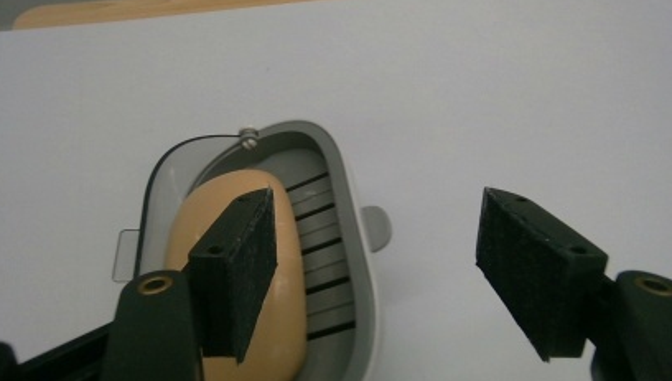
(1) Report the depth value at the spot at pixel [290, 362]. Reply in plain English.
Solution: Measured from the camera, the spot at pixel [290, 362] is 12.7 centimetres away.
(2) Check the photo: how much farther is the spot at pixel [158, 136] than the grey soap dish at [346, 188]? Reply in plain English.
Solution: Measured from the camera, the spot at pixel [158, 136] sits behind the grey soap dish at [346, 188] by 7.2 centimetres.
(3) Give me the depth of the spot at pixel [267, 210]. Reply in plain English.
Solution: Looking through the camera, the spot at pixel [267, 210] is about 9.2 centimetres away.
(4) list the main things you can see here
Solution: soap bar, grey soap dish with clear lid, black gripper fingers
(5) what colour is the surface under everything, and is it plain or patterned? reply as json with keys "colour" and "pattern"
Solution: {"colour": "white", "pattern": "plain"}
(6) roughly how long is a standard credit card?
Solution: about 8.6 cm
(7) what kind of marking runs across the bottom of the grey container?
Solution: dark parallel slots
